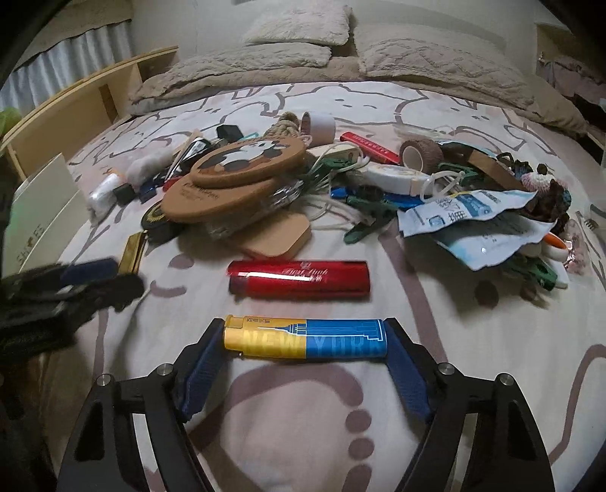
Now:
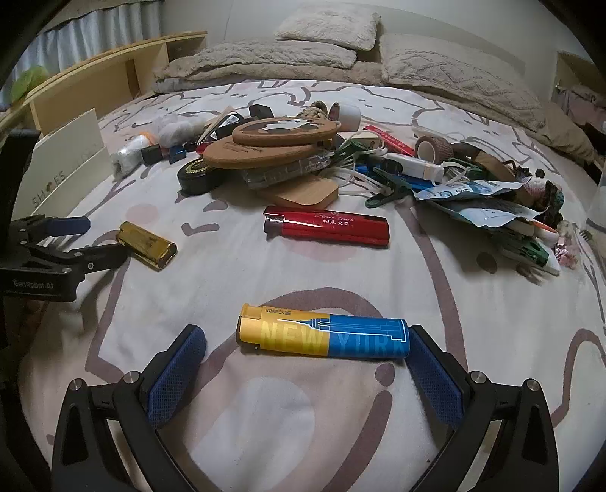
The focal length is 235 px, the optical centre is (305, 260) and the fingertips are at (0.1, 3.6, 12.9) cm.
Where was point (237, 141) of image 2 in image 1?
[195, 183]
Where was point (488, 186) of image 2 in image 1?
[486, 201]
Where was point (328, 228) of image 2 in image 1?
[299, 285]
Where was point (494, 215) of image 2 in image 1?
[495, 244]
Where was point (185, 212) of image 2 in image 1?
[153, 268]
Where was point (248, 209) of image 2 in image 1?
[215, 262]
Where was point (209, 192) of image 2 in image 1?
[176, 237]
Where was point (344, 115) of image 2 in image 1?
[316, 126]
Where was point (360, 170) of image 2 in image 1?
[337, 195]
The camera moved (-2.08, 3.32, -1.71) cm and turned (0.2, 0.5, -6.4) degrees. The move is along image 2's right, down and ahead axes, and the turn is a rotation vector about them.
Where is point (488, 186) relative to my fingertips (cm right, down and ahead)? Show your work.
In image 1: (486, 201)
Lens distortion: too large to triangulate
Depth ≈ 13.0 cm
Right of the camera ≈ 13.8 cm
Down from the camera ≈ -5.6 cm
From the fingertips = (right, down, depth) − fingertips = (13.8, -5.6, 13.0) − (0.1, 3.6, 12.9) = (13.7, -9.2, 0.1) cm
Would the fingertips close on that exact spot? no
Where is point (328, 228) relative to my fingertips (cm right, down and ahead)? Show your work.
In image 1: (299, 285)
Lens distortion: small
With the camera's turn undone = (299, 285) rotated by (-0.2, -0.5, 6.4) degrees = (294, 285)
Parallax in y = 285 − 228 = 57 px
Pixels from centre = 285 − 260 = 25 px
Depth = (focal length × move down − pixels from centre × move ahead) ÷ parallax = (235 × 3.32 − 25 × (-1.71)) ÷ 57 = (780.2 − (-42.75)) ÷ 57 = 822.95 ÷ 57 = 14.4 cm
Right of the camera = (x − centre x) × depth ÷ focal length = (328 − 305) × 14.4 ÷ 235 = 1.4 cm
Down from the camera = (y − centre y) × depth ÷ focal length = (228 − 260) × 14.4 ÷ 235 = -2.0 cm
From the fingertips = (right, down, depth) − fingertips = (1.4, -2.0, 14.4) − (0.1, 3.6, 12.9) = (1.3, -5.6, 1.5) cm
Would the fingertips close on that exact spot? no
